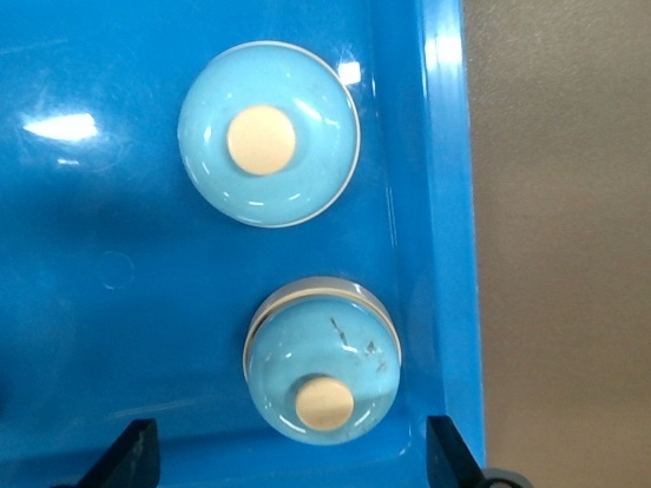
### Estimate how far from the lens the spot at (96, 54) is. Tell me briefly.
It's about 6.5 in away.

### How far does the spot at (488, 275) lie from the point of view of this shot? Tell me briefly.
I'd say 7.4 in.

### In this picture, how far from the camera is the bell at (322, 376)? Tell me briefly.
The camera is 6.0 in from the bell at (322, 376).

### In this picture, how far from the camera is the spot at (579, 366)? Tell me briefly.
Around 7.9 in.

### So how far away from us is the spot at (165, 349) in this picture? Tell me briefly.
It's roughly 7.6 in from the lens.

### What's the range from the camera to the spot at (39, 235)? Tell me briefly.
The spot at (39, 235) sits about 7.0 in away.

### depth from camera for the spot at (323, 215)
Tell me briefly.
The camera is 7.0 in from the spot at (323, 215).

### how far away is the spot at (31, 250) from the camera in this shot
Tell me briefly.
The camera is 7.1 in from the spot at (31, 250).

